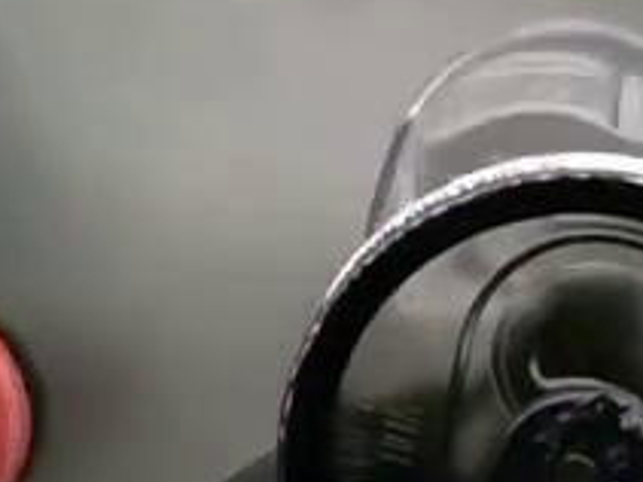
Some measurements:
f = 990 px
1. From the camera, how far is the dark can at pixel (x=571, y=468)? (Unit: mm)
88 mm
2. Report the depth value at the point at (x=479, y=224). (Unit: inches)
3.6 in
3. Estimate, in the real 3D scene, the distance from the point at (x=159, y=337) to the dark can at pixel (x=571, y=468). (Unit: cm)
20.1 cm
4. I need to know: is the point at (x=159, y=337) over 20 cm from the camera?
yes
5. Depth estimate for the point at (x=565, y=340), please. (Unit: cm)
8.9 cm
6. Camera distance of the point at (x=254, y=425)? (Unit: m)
0.272 m
